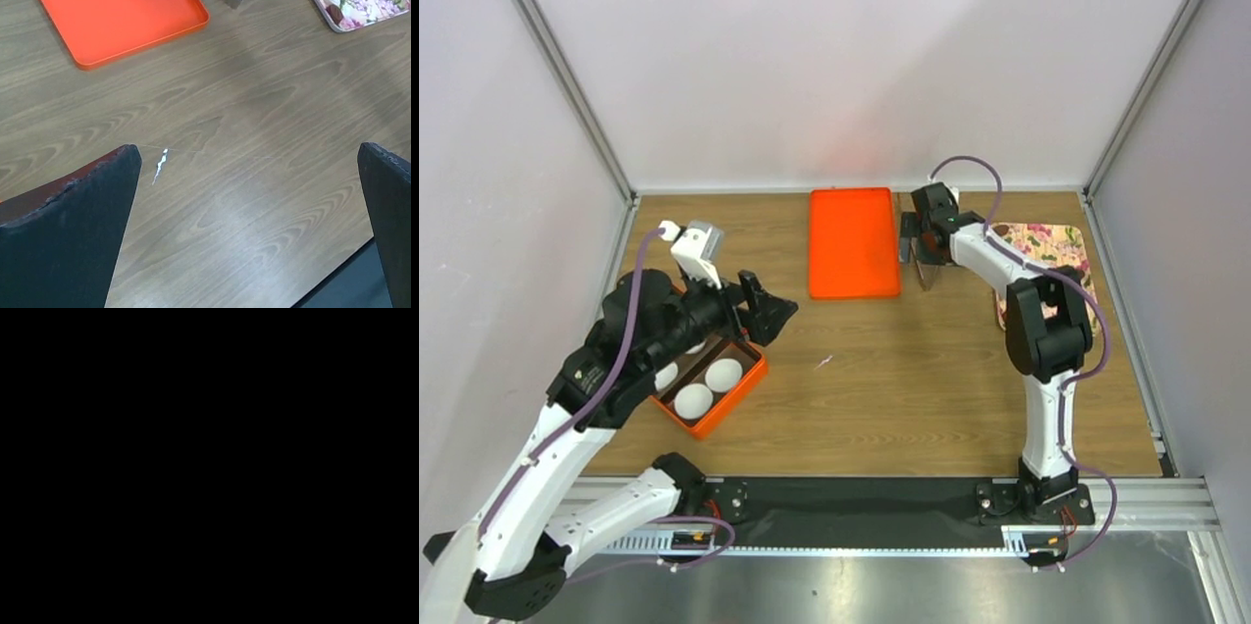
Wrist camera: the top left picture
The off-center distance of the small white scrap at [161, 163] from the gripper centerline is 10.9 centimetres left.
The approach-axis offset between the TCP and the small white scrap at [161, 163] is 16.5 centimetres.
